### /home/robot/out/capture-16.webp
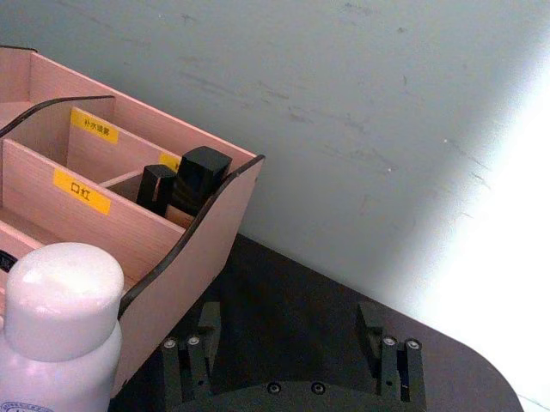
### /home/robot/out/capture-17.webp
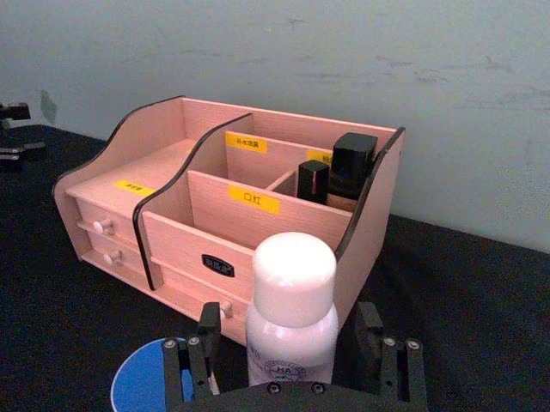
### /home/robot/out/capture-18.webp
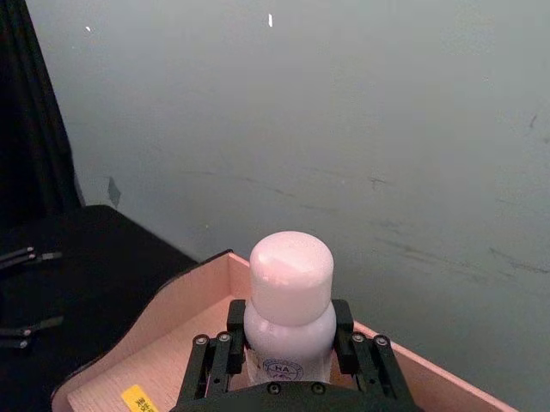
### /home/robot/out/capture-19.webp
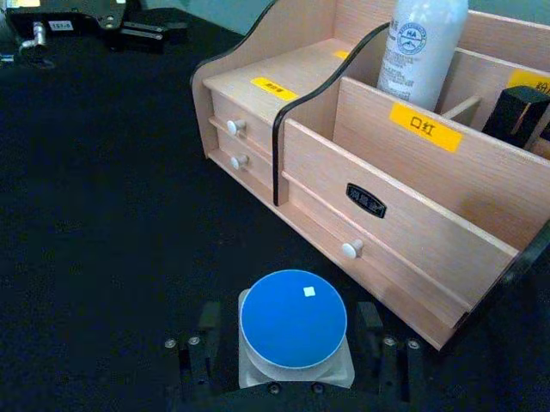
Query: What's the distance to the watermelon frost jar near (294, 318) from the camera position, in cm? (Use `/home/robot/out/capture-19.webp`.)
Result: It's about 16.8 cm away.
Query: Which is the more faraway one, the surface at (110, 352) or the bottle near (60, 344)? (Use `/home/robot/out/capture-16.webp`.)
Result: I'd go with the surface at (110, 352).
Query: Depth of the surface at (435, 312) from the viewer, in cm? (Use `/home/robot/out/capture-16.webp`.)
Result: The camera is 42.2 cm from the surface at (435, 312).
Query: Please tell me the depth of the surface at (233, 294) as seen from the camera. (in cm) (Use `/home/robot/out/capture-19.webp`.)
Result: Looks like 24.4 cm.
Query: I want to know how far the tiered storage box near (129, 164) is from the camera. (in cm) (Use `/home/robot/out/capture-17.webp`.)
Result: It's about 37.9 cm away.
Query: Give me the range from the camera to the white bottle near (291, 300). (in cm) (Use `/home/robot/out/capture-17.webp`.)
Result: Looks like 12.5 cm.
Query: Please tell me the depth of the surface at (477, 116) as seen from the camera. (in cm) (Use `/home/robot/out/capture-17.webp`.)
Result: Roughly 35.5 cm from the viewpoint.
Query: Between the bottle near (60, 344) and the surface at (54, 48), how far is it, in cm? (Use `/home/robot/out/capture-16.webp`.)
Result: Roughly 47.6 cm.
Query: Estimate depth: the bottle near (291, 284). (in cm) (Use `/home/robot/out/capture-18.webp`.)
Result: 12.3 cm.
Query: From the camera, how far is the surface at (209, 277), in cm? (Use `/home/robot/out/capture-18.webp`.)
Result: 34.8 cm, roughly.
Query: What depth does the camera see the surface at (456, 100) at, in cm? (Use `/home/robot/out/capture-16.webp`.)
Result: Close to 33.9 cm.
